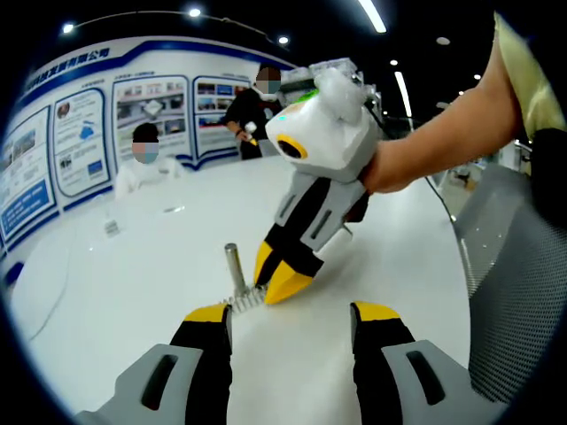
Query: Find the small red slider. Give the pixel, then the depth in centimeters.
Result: I don't see any small red slider in this image.
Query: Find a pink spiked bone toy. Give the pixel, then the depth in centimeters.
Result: This image doesn't seem to have a pink spiked bone toy in it.
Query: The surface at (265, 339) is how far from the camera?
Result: Around 13.2 cm.
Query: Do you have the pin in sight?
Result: yes
